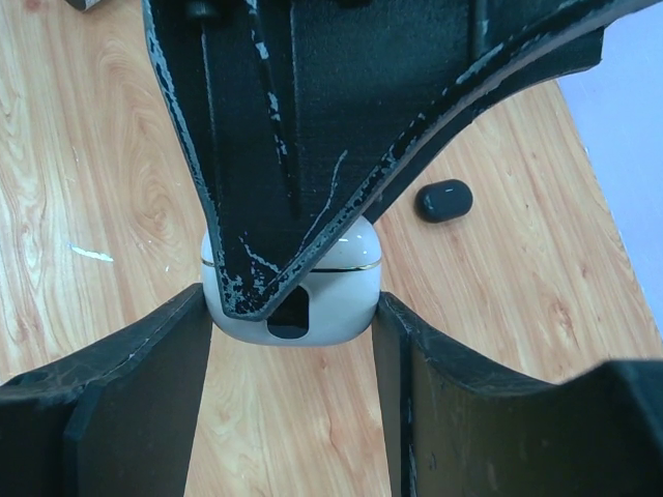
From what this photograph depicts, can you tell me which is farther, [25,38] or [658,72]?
[658,72]

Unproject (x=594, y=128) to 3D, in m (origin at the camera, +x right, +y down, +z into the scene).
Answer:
(0.333, -0.152, 0.578)

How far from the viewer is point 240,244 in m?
0.107

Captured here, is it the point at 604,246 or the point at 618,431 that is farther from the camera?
the point at 604,246

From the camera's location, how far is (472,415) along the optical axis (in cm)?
5.8

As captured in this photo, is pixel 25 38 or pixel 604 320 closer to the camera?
pixel 25 38

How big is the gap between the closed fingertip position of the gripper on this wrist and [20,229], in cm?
25.7

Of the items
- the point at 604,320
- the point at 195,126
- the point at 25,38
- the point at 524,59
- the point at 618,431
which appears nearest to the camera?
the point at 618,431

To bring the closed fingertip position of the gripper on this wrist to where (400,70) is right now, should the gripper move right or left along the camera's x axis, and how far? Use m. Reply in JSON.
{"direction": "right", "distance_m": 0.025}

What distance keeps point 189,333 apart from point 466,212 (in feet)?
1.271

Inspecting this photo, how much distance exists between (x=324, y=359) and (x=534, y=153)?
0.369 m

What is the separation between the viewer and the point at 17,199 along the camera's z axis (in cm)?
30.3

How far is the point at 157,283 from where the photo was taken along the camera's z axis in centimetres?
33.1

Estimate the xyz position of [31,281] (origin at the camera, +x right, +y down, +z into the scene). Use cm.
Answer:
(-20.8, 2.3, 29.5)

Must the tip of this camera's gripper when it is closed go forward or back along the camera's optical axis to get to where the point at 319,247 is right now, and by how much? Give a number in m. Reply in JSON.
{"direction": "back", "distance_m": 0.049}

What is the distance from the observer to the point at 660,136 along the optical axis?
51.9 centimetres

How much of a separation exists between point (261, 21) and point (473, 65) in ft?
0.125

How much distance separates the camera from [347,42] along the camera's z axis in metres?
0.079

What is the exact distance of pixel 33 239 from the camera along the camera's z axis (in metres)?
0.302

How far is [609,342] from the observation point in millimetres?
526

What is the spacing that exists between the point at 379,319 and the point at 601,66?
580mm

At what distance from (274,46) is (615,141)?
0.606 meters

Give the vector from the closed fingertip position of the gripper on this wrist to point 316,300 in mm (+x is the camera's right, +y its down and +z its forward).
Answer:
(9, -2, -24)

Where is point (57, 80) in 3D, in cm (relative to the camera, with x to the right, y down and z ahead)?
(-21.4, -13.1, 33.3)

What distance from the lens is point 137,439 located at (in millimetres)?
83

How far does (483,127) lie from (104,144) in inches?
15.84

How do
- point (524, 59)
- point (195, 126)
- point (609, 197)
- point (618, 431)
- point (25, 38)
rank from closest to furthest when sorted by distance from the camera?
point (618, 431) < point (524, 59) < point (195, 126) < point (25, 38) < point (609, 197)
